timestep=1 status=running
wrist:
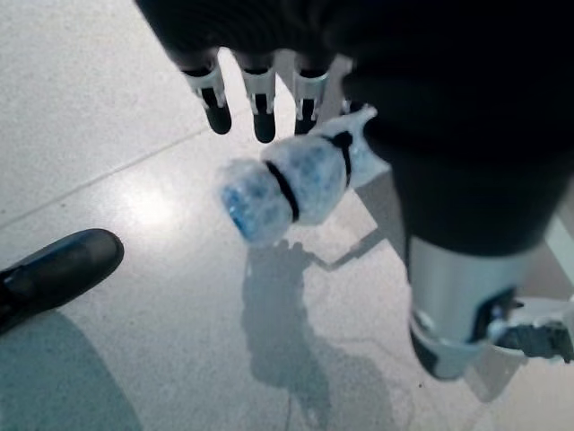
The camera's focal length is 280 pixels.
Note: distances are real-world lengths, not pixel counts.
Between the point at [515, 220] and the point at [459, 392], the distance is 545 millimeters.
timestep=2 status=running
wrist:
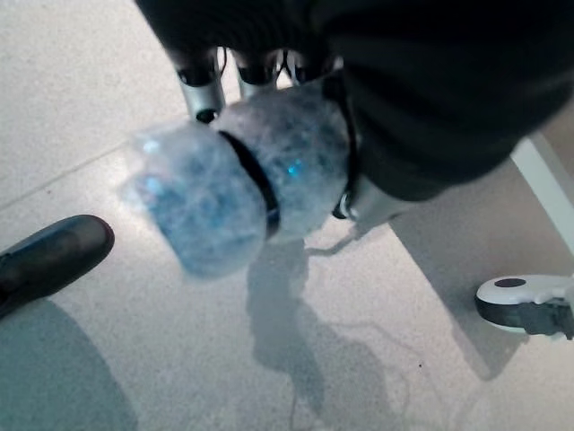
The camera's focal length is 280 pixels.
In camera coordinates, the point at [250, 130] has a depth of 88 millimeters.
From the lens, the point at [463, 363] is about 476 millimeters away.
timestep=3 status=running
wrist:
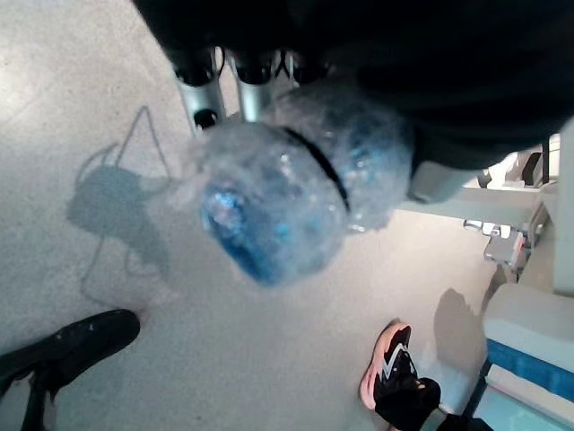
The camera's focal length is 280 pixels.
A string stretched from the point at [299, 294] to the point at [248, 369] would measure 198 millimeters.
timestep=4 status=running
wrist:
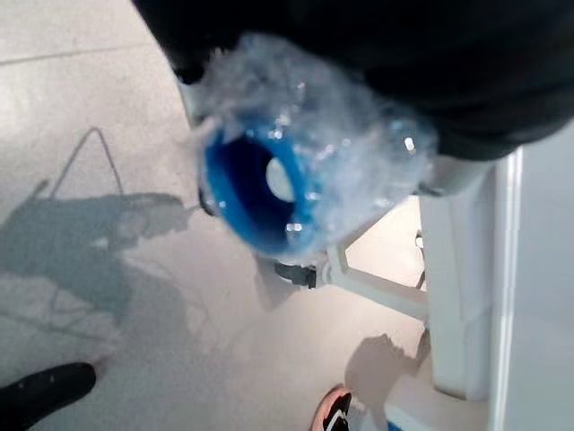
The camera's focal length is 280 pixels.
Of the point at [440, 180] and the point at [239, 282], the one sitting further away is the point at [239, 282].
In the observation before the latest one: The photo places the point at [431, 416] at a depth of 727 millimeters.
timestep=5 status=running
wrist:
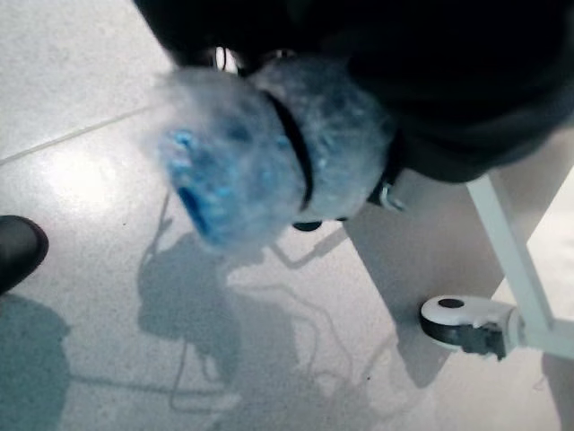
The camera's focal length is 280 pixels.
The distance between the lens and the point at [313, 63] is 75 millimeters.
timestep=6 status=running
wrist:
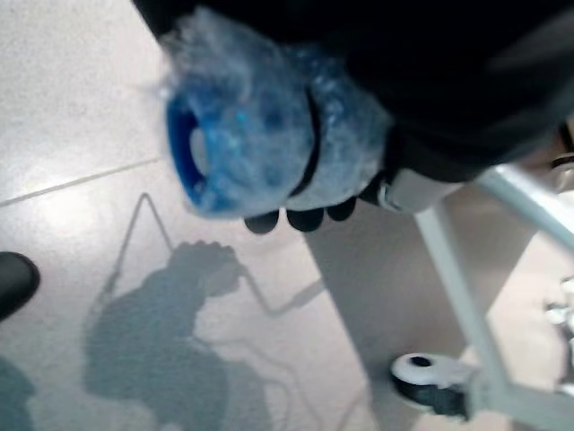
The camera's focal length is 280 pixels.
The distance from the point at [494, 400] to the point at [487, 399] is 14 millimeters.
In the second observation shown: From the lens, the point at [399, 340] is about 455 millimeters away.
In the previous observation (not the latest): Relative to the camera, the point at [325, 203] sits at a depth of 84 millimeters.
